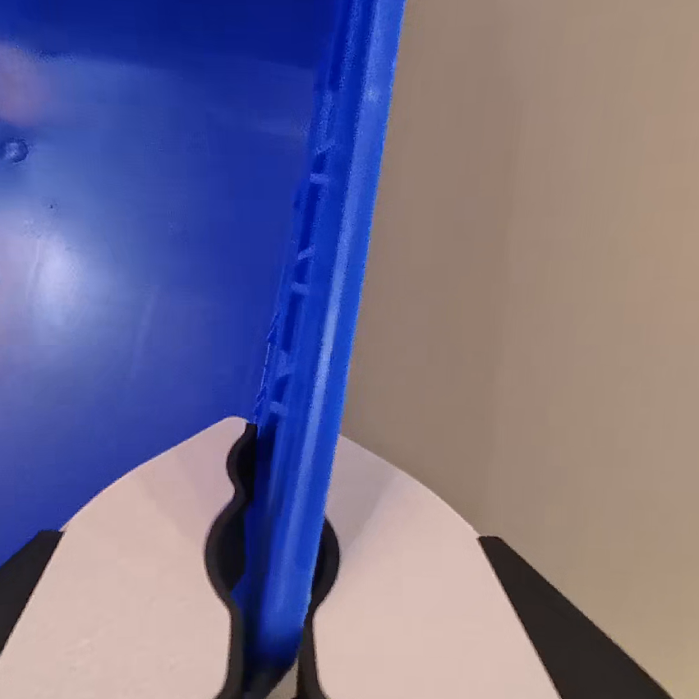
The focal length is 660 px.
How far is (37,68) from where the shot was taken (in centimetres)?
23.0

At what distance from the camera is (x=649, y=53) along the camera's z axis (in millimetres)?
268

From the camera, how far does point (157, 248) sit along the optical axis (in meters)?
0.208

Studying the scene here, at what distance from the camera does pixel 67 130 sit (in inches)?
8.73

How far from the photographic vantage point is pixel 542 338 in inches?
8.44

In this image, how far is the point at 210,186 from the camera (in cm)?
22.0

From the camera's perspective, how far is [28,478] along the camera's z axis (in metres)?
0.173

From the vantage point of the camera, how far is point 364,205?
0.110 m

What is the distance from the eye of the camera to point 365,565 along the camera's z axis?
0.087m
